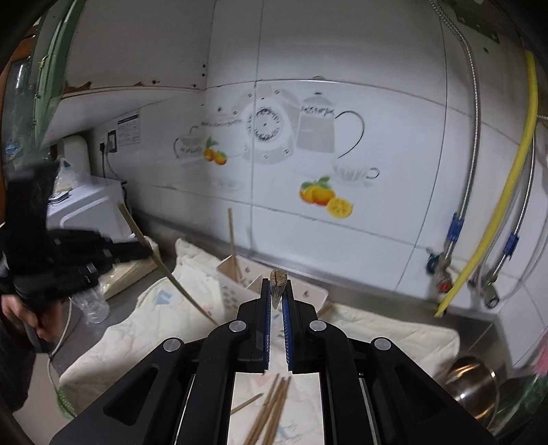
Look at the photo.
How much distance separates the camera from the white perforated utensil basket seen at (308, 291)? Use a full sentence. The depth of the white perforated utensil basket seen at (308, 291) is 345 mm.
how far the white perforated utensil basket seen at (308, 291) from the spot at pixel (195, 97)
Use a full sentence. A straight line from the white perforated utensil basket seen at (308, 291) to the spot at pixel (195, 97) would be 462 mm long.
How far into the scene is the spot at pixel (172, 246), counting from the camera? Tell me briefly. The depth of the spot at pixel (172, 246) is 578 mm.
At what distance from the camera does the spot at pixel (151, 216) appear? Use a full sentence. The scene depth at the spot at pixel (151, 216) is 607 mm.
Who's closer to the camera, the spot at pixel (124, 257) or the spot at pixel (351, 333)? Use a full sentence. Comparing the spot at pixel (124, 257) and the spot at pixel (351, 333), the smaller distance from the camera belongs to the spot at pixel (124, 257).
The spot at pixel (399, 101) is how far from the camera? Use a full sentence. The spot at pixel (399, 101) is at a depth of 232 mm.
